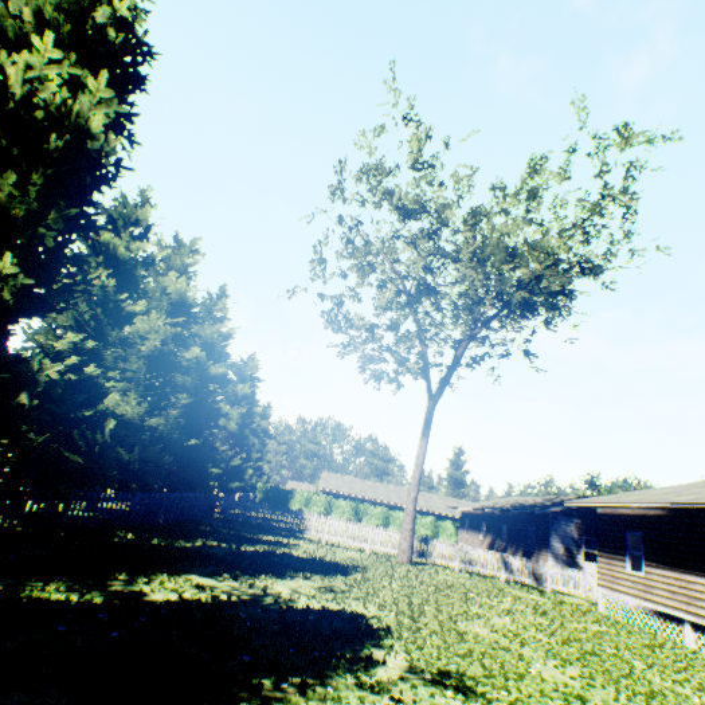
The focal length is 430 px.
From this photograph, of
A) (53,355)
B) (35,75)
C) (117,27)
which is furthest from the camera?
(53,355)

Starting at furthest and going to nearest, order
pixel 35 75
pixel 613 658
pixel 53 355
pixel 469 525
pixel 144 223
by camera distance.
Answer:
pixel 469 525 > pixel 144 223 > pixel 53 355 > pixel 613 658 > pixel 35 75

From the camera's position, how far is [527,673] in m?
7.58

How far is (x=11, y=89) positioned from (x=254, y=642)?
10587 mm

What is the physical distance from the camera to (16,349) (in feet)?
38.5

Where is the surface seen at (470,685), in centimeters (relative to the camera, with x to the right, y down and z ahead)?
(177, 505, 648)

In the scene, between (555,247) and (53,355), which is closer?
(53,355)

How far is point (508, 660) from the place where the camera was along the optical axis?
26.9ft

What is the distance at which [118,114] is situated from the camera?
1043 centimetres

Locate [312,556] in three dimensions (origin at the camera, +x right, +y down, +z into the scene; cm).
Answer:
(-160, 796, 1648)

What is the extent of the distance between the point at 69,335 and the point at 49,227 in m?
4.32

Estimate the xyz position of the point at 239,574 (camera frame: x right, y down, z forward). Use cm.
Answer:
(-284, 555, 1049)

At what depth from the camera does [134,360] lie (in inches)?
662

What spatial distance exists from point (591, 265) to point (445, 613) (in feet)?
65.2

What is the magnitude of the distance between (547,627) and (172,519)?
14083mm

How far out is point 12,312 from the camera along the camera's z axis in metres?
7.41

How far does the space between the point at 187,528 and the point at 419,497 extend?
138 feet

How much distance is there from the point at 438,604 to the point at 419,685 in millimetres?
6860

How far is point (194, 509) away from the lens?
20385mm

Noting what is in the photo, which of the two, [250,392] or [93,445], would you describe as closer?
[93,445]

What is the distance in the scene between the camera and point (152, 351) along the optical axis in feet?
56.6

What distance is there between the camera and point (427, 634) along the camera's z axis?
8817 mm

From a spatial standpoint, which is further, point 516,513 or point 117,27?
point 516,513
